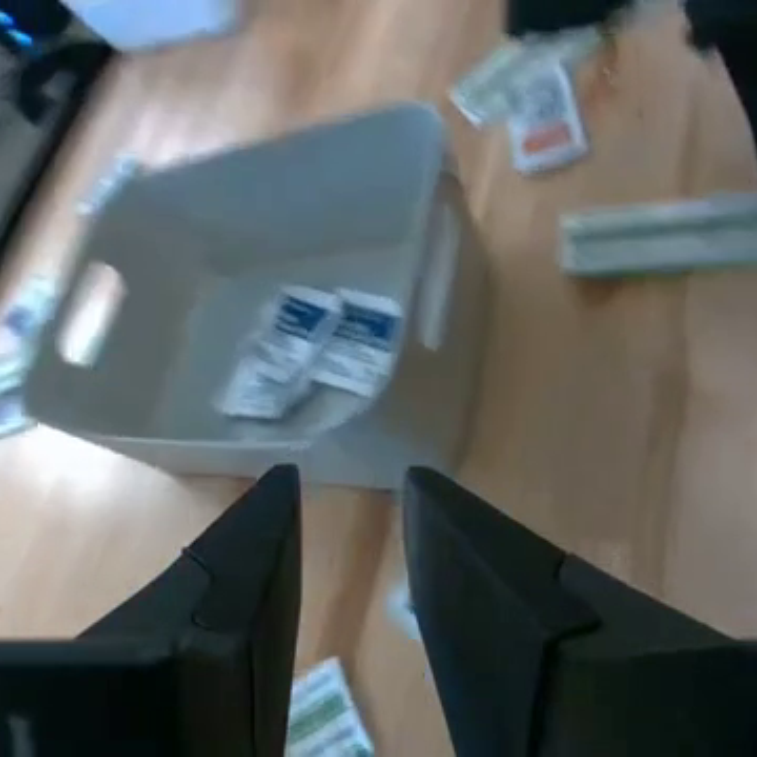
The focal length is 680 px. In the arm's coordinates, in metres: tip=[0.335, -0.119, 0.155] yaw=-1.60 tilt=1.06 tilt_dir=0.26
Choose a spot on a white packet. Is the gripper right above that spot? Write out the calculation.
White packet: at (354, 366)
Where the gripper would land: (544, 695)
Offset right in the picture ≈ -0.053 m
Offset up in the picture ≈ 0.146 m
Picture right, in the arm's axes = (cos(yaw), sin(yaw)) = (cos(-1.60), sin(-1.60)) = (-0.029, -1.000)
Picture up, in the arm's axes = (-sin(yaw), cos(yaw)) = (1.000, -0.029)
Move = offset right * picture right + offset up * picture up = -0.053 * (-0.029, -1.000) + 0.146 * (1.000, -0.029) = (0.148, 0.049) m
New position = tip + move = (0.335, -0.119) + (0.148, 0.049) = (0.483, -0.070) m
Length of the move = sqrt(0.148^2 + 0.049^2) = 0.156 m
Lined up (within 0.02 m)? 0.156 >= 0.02, so no
